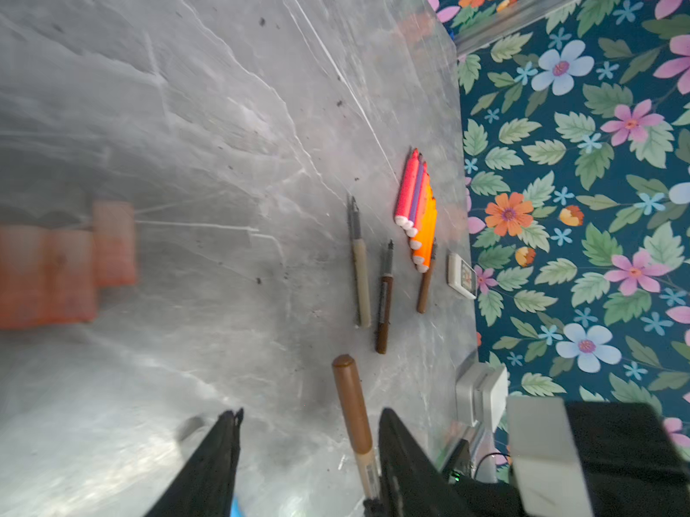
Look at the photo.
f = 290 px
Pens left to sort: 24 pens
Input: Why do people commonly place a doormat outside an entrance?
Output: A doormat allows people to wipe dirt and moisture from their shoes before going inside.
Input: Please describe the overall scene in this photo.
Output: A dark gripper is positioned over a grey, marble-patterned surface, with a brown pen-like object near its fingers. Several other slender pen-like items in tan, brown, red, purple and orange lie on the surface. A dark teal backing with colorful flowers and green leaves borders the right side.
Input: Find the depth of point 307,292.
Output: Its depth is about 0.236 m.
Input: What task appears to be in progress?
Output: Picking up and sorting pens
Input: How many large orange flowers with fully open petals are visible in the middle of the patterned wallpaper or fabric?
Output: There is one fully open orange flower in the middle of the pattern.
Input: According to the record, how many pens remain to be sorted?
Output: There are 24 pens left to sort.
